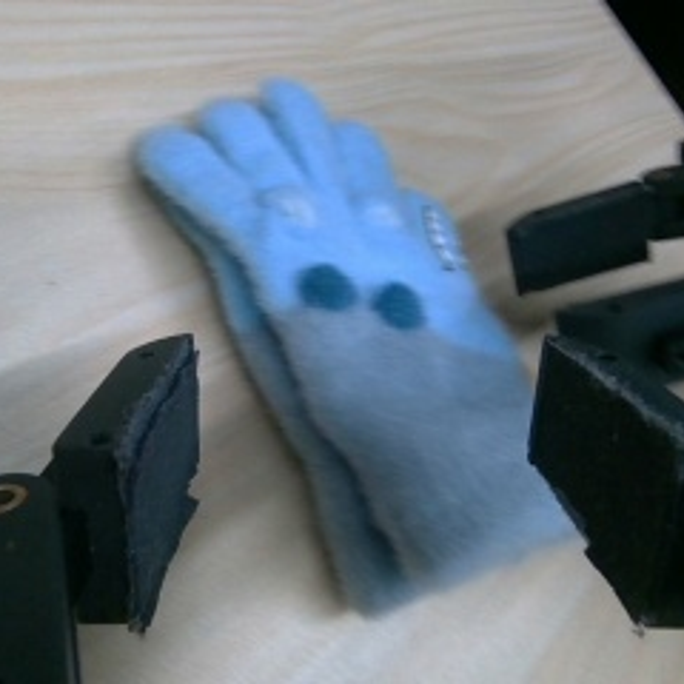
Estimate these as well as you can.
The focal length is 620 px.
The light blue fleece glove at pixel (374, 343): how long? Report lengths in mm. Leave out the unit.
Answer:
126
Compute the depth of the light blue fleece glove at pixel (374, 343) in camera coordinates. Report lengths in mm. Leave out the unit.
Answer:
136
